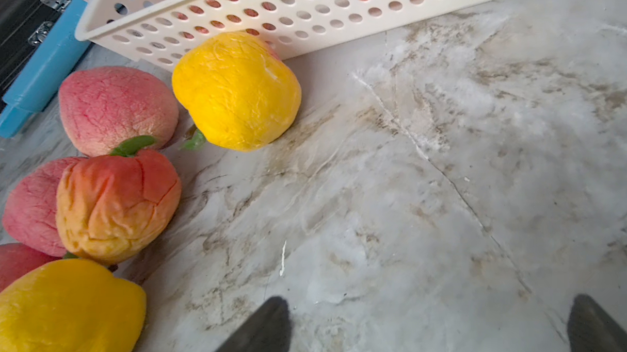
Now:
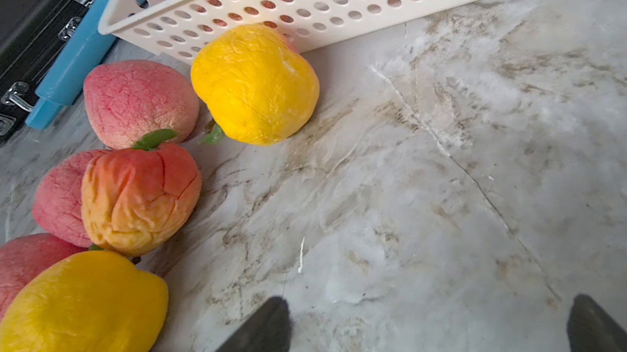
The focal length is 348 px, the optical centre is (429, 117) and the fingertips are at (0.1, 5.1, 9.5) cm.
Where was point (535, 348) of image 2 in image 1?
[507, 338]
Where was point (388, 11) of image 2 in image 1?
[369, 20]
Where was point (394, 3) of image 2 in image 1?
[375, 13]
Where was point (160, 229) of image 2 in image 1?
[139, 235]
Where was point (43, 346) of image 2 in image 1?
out of view
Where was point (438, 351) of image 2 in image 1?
[417, 345]
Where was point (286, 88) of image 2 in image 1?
[269, 94]
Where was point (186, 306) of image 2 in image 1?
[164, 313]
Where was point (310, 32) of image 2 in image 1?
[292, 40]
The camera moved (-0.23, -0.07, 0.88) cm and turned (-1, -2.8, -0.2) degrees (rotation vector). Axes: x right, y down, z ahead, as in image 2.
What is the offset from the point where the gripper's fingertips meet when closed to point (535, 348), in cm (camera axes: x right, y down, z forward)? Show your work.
Same point in image 1: (507, 338)
Lens distortion: small
With the camera's turn undone = (507, 338) rotated by (1, 2.8, 0.2) degrees = (523, 332)
Shift in y = 332 − 348 = -16 px
Pixels from centre = 332 − 117 = 215 px
Depth = (focal length × move down − pixels from centre × move ahead) ÷ shift = (348 × (-0.07) − 215 × 0.88) ÷ (-16) = (-24.36 − 189.2) ÷ (-16) = -213.56 ÷ (-16) = 13.3 cm
Right of the camera ≈ 4.1 cm
Down from the camera ≈ 8.3 cm
Offset = (right, down, depth) − fingertips = (4.1, 8.3, 13.3) − (0.1, 5.1, 9.5) = (4.0, 3.2, 3.8) cm
If I closed now, would that point be between the fingertips? no
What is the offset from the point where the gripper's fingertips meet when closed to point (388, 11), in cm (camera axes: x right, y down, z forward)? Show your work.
Same point in image 1: (369, 20)
Lens distortion: small
With the camera's turn undone = (369, 20) rotated by (1, 2.8, 0.2) degrees = (386, 14)
Shift in y = 14 − 11 = 3 px, too small to triangulate
Estimated depth ≈ 22.3 cm
Right of the camera ≈ -2.6 cm
Down from the camera ≈ -6.3 cm
Offset = (right, down, depth) − fingertips = (-2.6, -6.3, 22.3) − (0.1, 5.1, 9.5) = (-2.7, -11.4, 12.8) cm
If I closed now, would that point be between the fingertips? no
